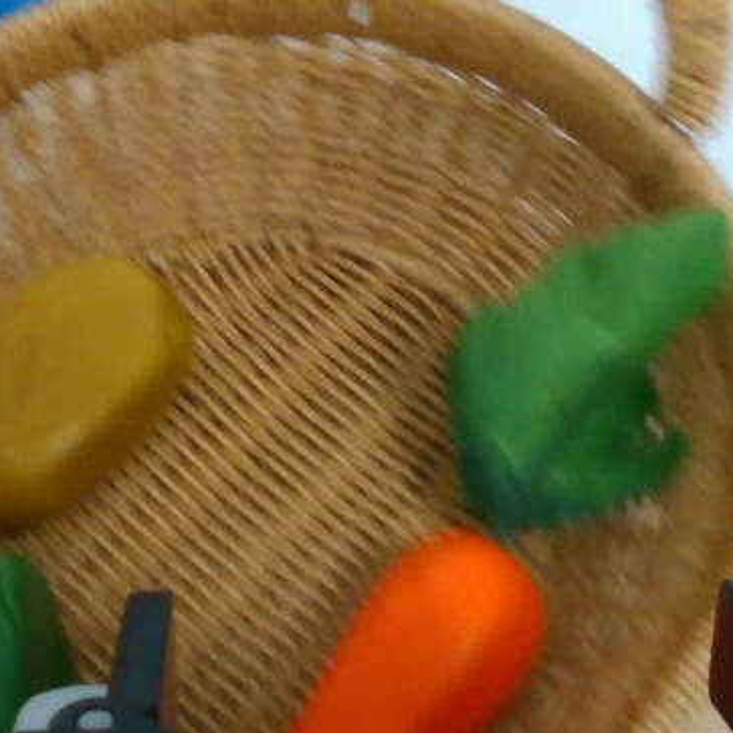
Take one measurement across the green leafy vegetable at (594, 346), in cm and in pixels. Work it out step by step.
Physical size ≈ 6.7 cm
Edge pixels: (575, 249), (626, 504)
Size in pixels = √((626 − 575)² + (504 − 249)²) = 260 px
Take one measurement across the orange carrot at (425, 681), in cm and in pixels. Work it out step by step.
Physical size ≈ 4.2 cm
Edge pixels: (348, 625), (489, 727)
Size in pixels = √((489 − 348)² + (727 − 625)²) = 174 px
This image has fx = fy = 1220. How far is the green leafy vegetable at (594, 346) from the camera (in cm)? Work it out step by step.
Distance = focal length × physical size ÷ size in pixels = 1220 × 6.7 ÷ 260 = 31.4 cm
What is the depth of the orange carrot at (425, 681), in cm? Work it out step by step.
Distance = focal length × physical size ÷ size in pixels = 1220 × 4.2 ÷ 174 = 29.4 cm
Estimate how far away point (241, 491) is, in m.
0.354
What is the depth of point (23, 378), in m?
0.313
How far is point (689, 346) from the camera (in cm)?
31.3
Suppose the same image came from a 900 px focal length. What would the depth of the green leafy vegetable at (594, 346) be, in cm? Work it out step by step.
Distance = focal length × physical size ÷ size in pixels = 900 × 6.7 ÷ 260 = 23.2 cm
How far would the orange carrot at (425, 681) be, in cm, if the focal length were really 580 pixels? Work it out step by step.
Distance = focal length × physical size ÷ size in pixels = 580 × 4.2 ÷ 174 = 14.0 cm
